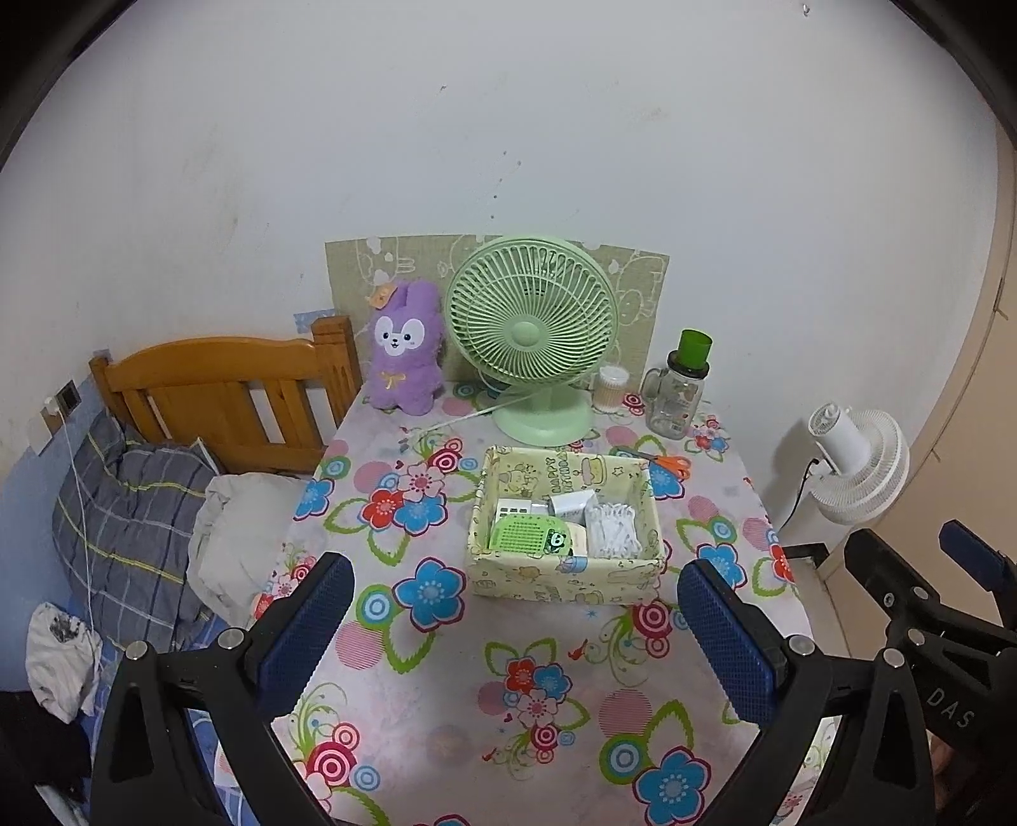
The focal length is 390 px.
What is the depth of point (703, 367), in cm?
56.2
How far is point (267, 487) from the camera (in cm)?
59.5
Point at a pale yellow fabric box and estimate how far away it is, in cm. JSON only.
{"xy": [560, 579], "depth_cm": 36.9}
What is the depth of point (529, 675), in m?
0.353
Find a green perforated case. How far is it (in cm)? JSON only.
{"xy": [525, 534], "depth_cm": 43.6}
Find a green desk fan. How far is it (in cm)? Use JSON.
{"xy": [532, 331], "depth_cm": 44.5}
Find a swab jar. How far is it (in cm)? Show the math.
Location: (612, 388)
Opposite edges: (605, 412), (614, 365)
Apparent size = sqrt((614 - 605)^2 + (412 - 365)^2) = 48 px
Actual size: about 8.7 cm
Distance = focal length * actual size / apparent size = 390 * 8.7 / 48 = 70.7 cm
